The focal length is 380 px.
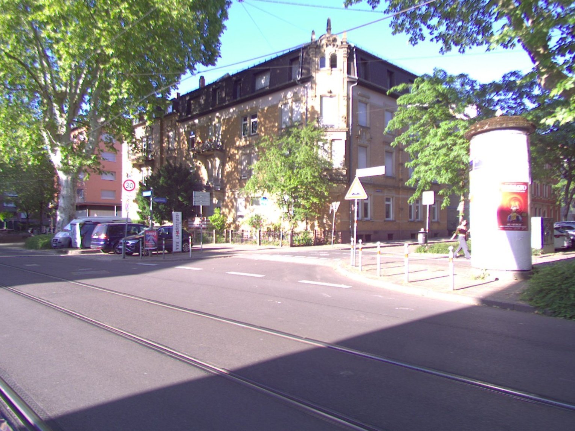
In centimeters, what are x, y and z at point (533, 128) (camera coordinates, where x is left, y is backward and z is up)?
(-632, -976, 218)

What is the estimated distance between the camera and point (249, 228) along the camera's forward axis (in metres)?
28.0

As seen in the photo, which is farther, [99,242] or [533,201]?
[99,242]

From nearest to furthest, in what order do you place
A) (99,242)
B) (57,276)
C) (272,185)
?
1. (57,276)
2. (99,242)
3. (272,185)

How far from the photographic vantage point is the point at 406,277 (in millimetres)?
10292

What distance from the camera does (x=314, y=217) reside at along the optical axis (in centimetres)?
2705

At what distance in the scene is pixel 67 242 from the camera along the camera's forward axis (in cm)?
2433

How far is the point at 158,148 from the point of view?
4072cm

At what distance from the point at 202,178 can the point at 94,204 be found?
27.4 m

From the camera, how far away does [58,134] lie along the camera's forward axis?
98.7 feet

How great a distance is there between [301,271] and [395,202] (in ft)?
68.0

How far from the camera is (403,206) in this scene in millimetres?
31691

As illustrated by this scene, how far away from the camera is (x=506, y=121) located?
966 cm

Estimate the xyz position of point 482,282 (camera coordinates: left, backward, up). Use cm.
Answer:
(-482, -934, -162)

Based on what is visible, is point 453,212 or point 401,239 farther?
point 453,212

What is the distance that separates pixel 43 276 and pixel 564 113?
1521cm

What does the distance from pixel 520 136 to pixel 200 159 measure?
29.3 metres

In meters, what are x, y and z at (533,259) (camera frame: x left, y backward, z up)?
(-6.25, -9.63, -1.08)

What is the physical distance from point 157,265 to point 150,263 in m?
1.77

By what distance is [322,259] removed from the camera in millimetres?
15999

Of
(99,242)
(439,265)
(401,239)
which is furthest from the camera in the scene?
(401,239)

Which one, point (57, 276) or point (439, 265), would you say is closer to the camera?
point (57, 276)

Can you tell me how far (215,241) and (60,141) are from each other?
1346 centimetres
